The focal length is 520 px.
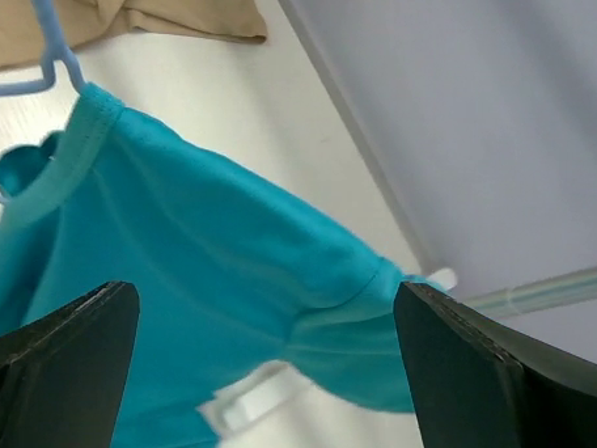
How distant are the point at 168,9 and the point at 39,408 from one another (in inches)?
24.30

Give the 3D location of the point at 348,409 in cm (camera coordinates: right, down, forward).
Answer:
(5.9, 21.7, 60.9)

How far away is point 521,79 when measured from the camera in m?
0.557

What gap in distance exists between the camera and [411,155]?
0.706 meters

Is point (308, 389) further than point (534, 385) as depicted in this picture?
Yes

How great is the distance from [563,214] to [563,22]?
0.654ft

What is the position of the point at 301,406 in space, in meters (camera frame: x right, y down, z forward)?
(0.003, 0.205, 0.581)

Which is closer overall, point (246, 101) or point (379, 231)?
point (246, 101)

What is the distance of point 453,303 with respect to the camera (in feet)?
0.396

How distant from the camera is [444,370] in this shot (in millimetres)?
112

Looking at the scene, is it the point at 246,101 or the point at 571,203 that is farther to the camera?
the point at 246,101

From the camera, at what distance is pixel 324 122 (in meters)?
0.707

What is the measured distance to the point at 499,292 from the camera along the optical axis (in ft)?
1.426

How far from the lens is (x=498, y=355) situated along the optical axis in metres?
0.090

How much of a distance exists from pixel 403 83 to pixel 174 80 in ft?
0.952

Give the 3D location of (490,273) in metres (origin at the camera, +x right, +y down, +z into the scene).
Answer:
(0.247, 0.063, 0.683)

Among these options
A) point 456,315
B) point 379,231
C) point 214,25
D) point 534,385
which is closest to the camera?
point 534,385

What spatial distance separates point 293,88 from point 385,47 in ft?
0.423

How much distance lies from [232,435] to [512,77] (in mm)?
481

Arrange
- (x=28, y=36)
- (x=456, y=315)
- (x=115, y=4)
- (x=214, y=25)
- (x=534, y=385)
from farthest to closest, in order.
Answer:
(x=214, y=25) > (x=115, y=4) > (x=28, y=36) > (x=456, y=315) > (x=534, y=385)

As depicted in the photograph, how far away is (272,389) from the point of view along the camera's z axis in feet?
1.803

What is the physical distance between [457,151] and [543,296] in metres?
0.292

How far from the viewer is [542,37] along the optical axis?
52.5cm
